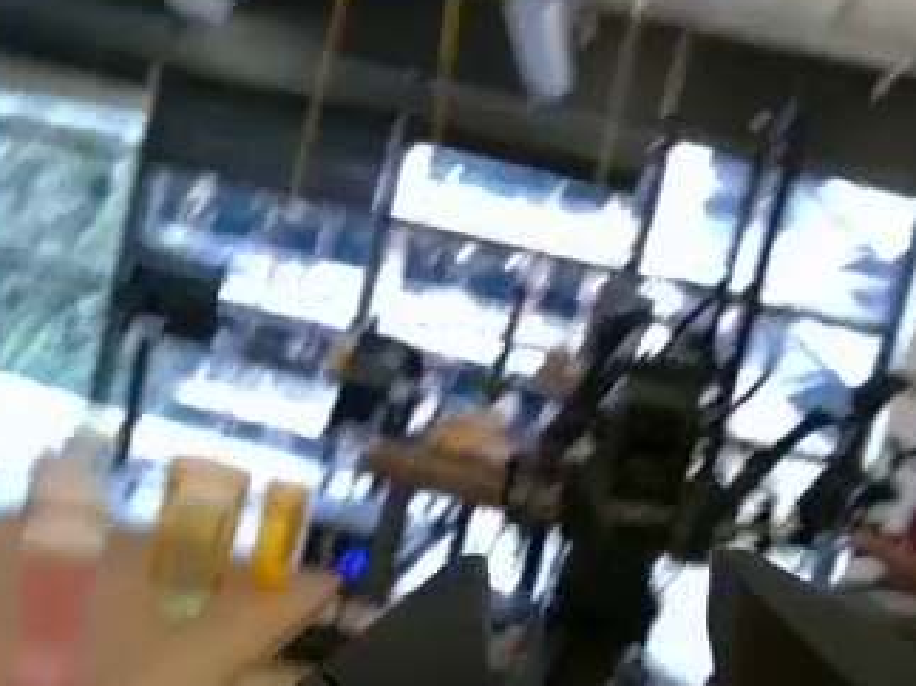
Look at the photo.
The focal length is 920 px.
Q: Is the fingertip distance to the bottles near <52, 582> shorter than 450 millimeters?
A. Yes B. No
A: A.
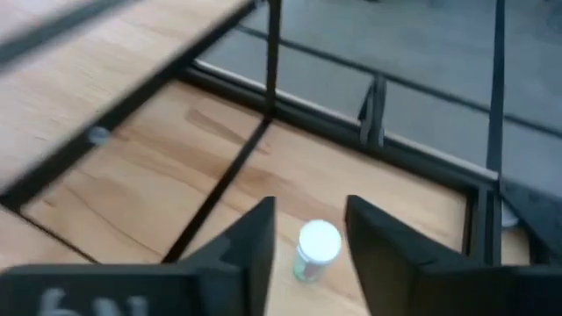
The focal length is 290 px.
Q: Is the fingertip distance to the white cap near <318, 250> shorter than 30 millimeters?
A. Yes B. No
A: B.
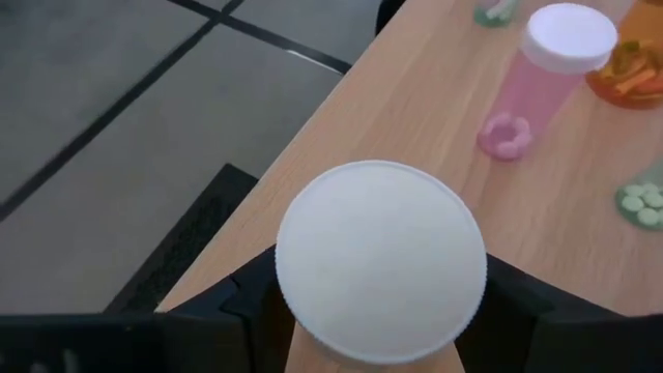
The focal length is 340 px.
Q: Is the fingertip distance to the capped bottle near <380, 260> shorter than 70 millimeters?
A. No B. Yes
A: B.
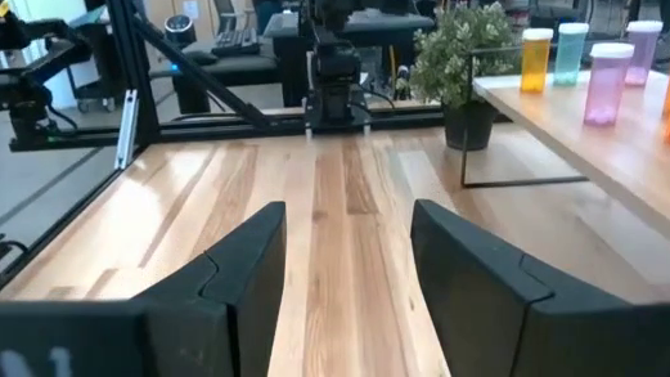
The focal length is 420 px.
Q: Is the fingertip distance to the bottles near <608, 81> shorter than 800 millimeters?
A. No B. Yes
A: B.
